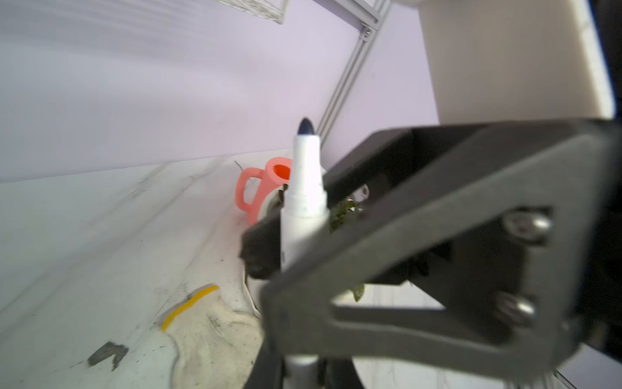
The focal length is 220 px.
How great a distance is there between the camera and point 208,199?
43.0 cm

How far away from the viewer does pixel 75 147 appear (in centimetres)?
32.6

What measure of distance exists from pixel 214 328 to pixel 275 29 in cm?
47.7

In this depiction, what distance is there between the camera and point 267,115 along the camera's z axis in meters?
0.556

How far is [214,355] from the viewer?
0.265 metres

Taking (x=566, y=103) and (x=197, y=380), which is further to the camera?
(x=197, y=380)

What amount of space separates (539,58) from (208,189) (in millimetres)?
469

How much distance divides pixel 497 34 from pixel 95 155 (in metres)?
0.491

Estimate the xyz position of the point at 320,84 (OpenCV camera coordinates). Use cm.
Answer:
(2.6, -28.3, 61.6)

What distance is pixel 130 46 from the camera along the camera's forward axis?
29.9 cm

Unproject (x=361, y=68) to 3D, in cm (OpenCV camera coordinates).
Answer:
(14.3, -33.5, 64.1)

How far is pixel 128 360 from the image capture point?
235mm

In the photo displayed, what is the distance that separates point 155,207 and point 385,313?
1.361ft

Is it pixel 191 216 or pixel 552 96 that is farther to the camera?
pixel 191 216

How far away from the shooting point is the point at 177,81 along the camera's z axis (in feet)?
1.196

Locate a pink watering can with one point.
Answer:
(258, 190)

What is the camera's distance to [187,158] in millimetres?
475

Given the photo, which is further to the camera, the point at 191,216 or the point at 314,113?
the point at 314,113
